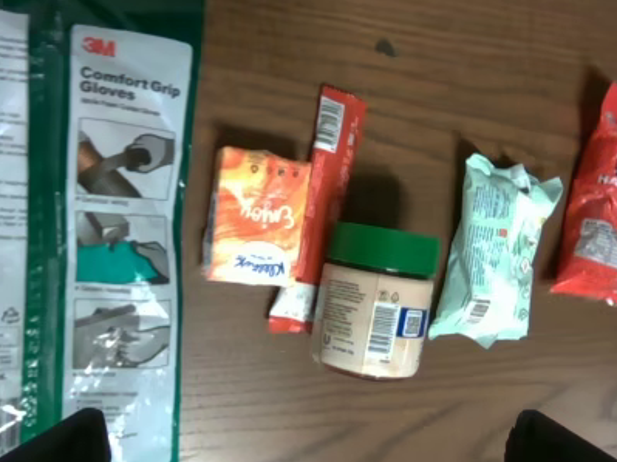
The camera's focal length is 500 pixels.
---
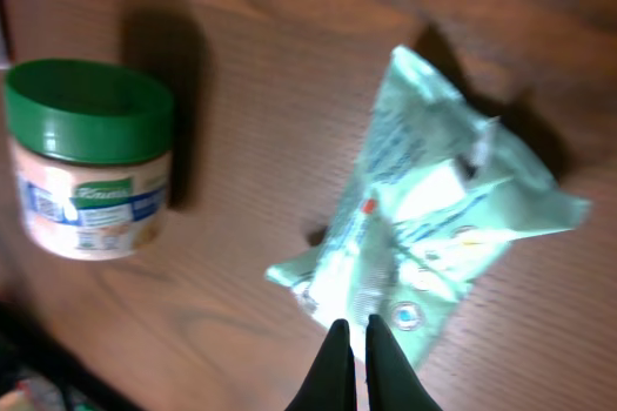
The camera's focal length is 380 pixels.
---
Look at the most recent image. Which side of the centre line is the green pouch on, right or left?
right
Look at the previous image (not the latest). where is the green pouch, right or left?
left
